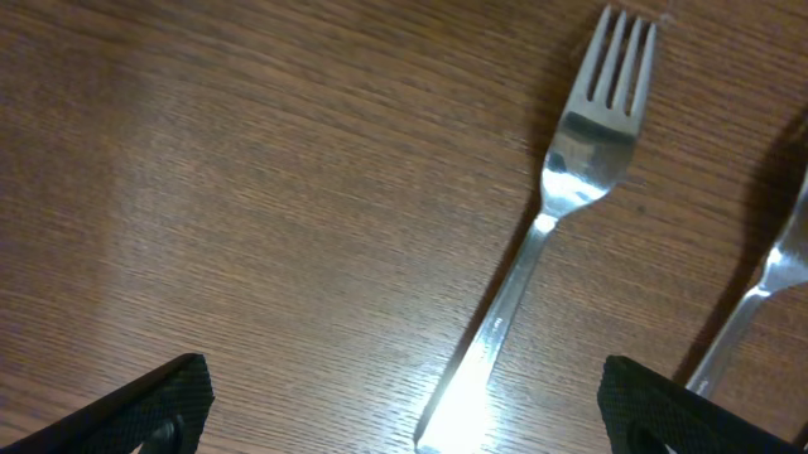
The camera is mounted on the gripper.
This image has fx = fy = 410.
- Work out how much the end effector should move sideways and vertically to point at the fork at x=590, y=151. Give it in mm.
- The offset is 61 mm right and 38 mm up.
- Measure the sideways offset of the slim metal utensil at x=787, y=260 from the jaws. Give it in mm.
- Probably 137 mm right.
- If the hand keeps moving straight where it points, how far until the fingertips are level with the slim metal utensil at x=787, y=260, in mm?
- The slim metal utensil at x=787, y=260: 55 mm.
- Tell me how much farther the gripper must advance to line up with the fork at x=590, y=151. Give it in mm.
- Approximately 58 mm.
